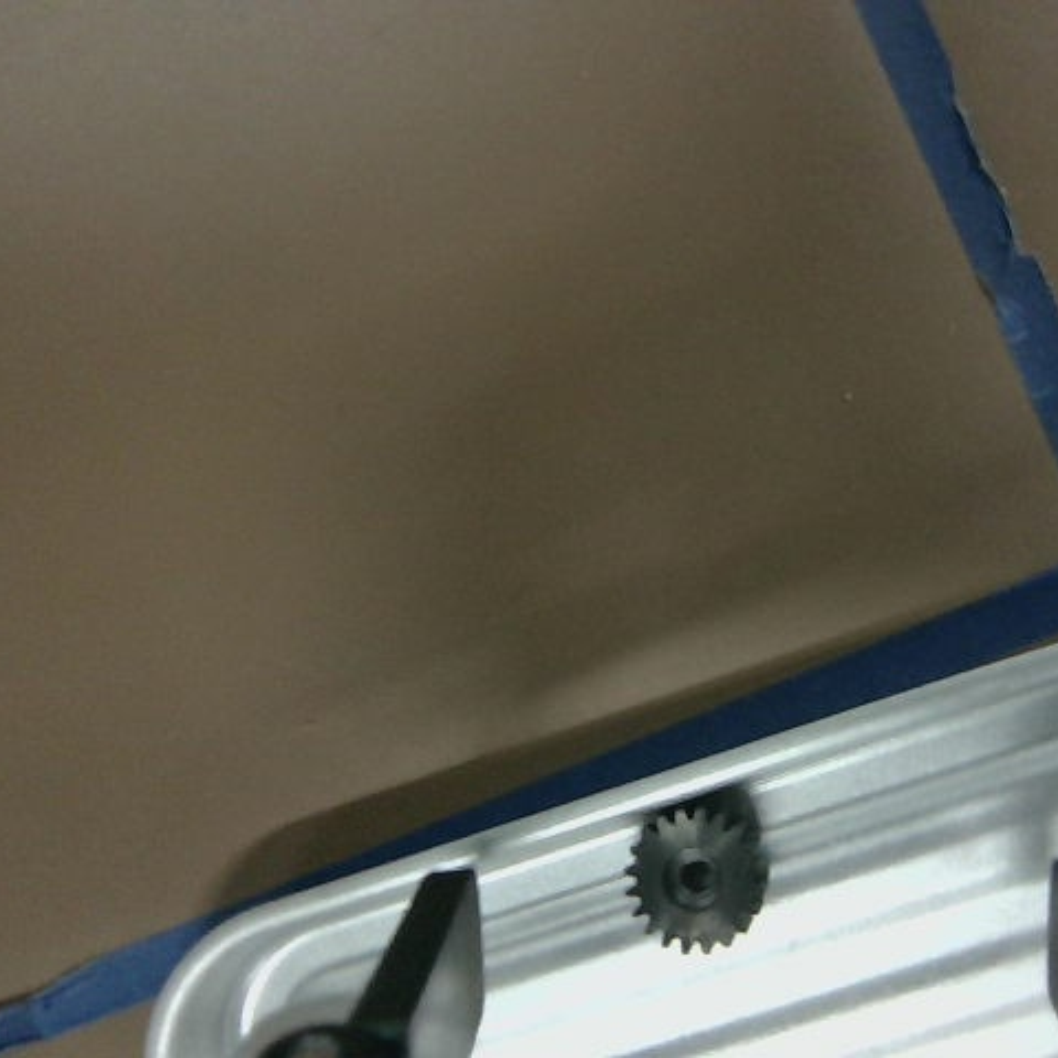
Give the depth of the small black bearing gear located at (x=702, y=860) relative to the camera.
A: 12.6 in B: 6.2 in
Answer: B
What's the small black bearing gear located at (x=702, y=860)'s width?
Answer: 0.9 in
